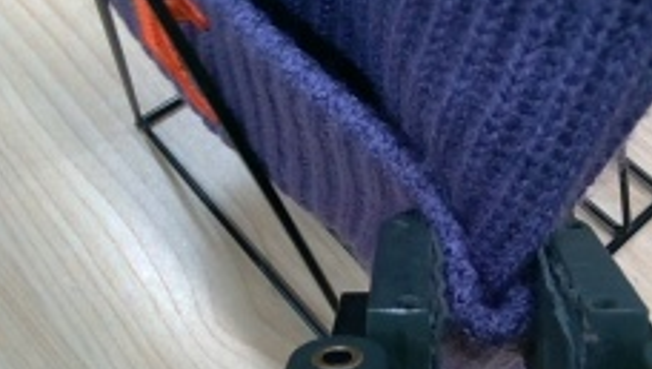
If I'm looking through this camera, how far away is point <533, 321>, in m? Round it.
0.08 m
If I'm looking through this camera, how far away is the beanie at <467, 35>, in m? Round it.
0.07 m
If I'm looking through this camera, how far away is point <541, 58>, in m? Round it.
0.07 m
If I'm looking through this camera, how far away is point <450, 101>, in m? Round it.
0.08 m
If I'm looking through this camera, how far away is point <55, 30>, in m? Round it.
0.34 m
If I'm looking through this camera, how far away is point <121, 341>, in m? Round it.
0.25 m
